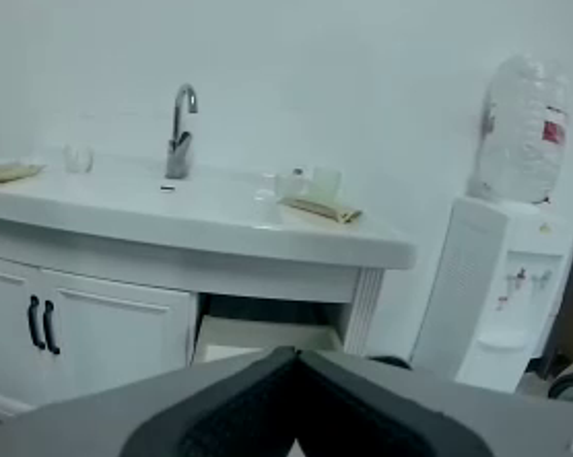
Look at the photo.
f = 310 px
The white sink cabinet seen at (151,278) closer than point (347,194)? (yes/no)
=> Yes
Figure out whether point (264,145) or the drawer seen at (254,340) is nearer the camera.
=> The drawer seen at (254,340)
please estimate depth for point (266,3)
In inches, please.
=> 30.4 inches
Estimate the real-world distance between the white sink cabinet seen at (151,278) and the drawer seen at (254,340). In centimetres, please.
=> 21.1 centimetres
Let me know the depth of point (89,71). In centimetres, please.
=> 78.6 centimetres
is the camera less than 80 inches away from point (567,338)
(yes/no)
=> Yes
